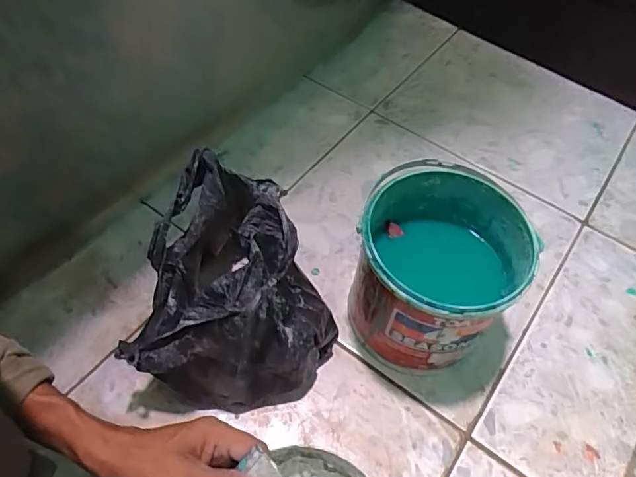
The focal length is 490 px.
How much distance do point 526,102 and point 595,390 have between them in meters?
0.543

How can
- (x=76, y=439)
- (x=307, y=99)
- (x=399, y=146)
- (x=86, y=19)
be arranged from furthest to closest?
(x=307, y=99) > (x=399, y=146) > (x=86, y=19) > (x=76, y=439)

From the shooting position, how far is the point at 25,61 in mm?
478

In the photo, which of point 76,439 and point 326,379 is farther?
point 326,379

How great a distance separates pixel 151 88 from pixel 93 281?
273 millimetres

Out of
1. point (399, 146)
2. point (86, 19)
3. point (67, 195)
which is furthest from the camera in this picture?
point (399, 146)

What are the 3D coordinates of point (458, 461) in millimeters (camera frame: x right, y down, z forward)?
(161, 256, 556)

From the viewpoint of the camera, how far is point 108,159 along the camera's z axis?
0.664m

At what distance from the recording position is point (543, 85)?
949mm

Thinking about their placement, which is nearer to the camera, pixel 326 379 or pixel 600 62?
pixel 326 379

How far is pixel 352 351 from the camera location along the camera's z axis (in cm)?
63.0

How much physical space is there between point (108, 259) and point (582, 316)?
663mm

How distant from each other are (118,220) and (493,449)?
580mm

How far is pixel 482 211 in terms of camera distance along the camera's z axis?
583 mm

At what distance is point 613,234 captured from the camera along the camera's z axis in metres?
0.764

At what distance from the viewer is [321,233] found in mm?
737

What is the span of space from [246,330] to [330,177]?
14.43 inches

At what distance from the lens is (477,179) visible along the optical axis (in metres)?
0.557

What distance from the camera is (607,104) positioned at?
0.932 m

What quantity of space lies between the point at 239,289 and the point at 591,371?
465mm

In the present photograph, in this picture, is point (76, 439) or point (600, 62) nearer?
point (76, 439)

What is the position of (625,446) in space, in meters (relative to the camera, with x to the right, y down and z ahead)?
(0.363, 0.245, 0.572)

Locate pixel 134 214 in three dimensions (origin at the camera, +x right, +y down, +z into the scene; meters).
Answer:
(-0.276, -0.036, 0.731)
